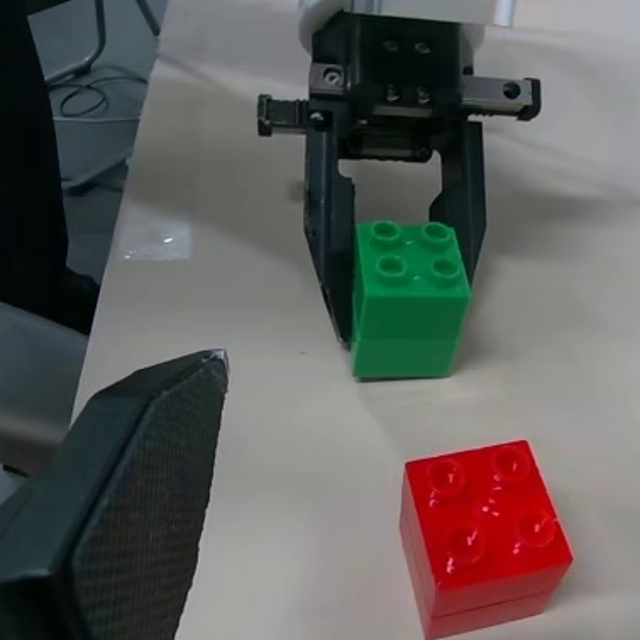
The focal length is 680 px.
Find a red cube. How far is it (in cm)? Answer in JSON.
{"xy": [488, 535], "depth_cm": 14.0}
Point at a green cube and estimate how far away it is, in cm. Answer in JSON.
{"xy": [410, 298], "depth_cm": 17.9}
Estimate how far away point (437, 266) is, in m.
0.186
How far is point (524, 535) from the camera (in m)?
0.139
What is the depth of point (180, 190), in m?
0.260
